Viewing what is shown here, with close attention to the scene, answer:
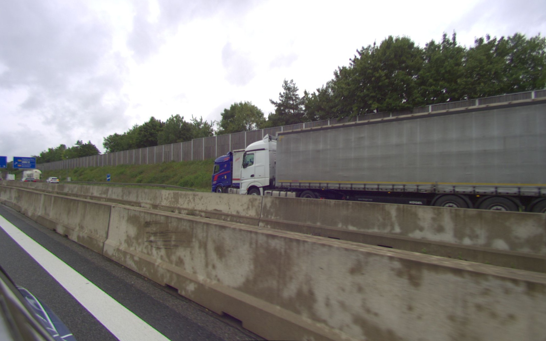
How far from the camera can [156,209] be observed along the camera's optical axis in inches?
472

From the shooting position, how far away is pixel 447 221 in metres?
5.14

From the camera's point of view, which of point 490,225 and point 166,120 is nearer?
point 490,225

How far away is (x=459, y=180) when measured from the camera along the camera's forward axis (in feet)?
31.8

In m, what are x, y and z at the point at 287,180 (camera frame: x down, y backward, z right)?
(0.56, -14.58, 0.98)

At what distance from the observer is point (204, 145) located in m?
56.0

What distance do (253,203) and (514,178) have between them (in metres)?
8.06

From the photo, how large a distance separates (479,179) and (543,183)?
153 centimetres

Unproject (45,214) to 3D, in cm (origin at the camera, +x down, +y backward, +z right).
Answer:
(129, -837, -659)

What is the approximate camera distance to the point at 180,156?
6168 cm

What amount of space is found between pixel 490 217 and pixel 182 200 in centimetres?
945

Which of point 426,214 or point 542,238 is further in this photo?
point 426,214

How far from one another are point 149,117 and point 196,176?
124ft

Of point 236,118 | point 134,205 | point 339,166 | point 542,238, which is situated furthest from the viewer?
point 236,118

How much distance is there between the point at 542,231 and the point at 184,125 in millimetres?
67557

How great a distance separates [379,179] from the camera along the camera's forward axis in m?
11.5

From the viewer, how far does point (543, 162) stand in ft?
27.4

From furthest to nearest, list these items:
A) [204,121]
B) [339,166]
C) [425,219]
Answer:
[204,121], [339,166], [425,219]

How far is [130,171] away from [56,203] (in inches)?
2691

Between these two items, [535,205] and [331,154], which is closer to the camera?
[535,205]

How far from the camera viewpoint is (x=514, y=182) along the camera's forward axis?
875 cm

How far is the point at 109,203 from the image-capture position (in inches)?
576

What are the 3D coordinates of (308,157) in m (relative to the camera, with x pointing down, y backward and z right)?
(-0.63, -15.52, 2.18)
